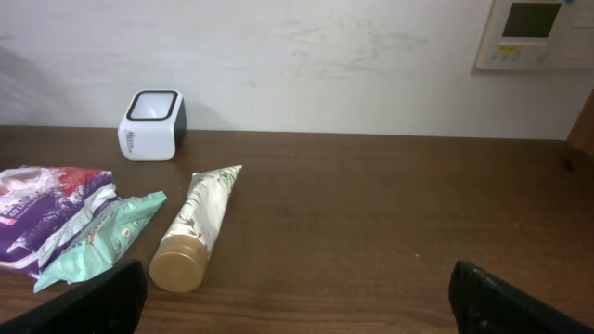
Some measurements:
In standard image coordinates, is the x value of the tube greater than half the image width?
(A) no
(B) yes
Answer: A
In a horizontally flipped, selfie-style version of this photo, is the mint-green packet at x=97, y=249 on the left or right?
(A) right
(B) left
Answer: A
The mint-green packet at x=97, y=249 sits toward which compass direction, east or west, if this photo was taken with the camera level and looking south?
(A) west
(B) east
Answer: B
To set a sponge in the opposite half of the image from the tube, should the robot put it in the right or left half?
(A) left
(B) right
Answer: B
